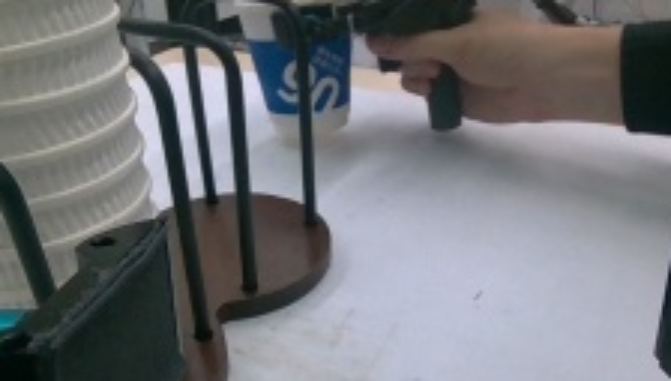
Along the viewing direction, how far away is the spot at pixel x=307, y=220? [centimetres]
35.7
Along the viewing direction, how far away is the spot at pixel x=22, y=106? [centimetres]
18.0
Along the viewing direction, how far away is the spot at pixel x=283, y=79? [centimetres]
44.7
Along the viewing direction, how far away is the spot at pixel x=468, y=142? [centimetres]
49.1
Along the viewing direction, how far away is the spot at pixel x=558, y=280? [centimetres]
32.9
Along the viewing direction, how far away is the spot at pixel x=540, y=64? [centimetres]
41.0
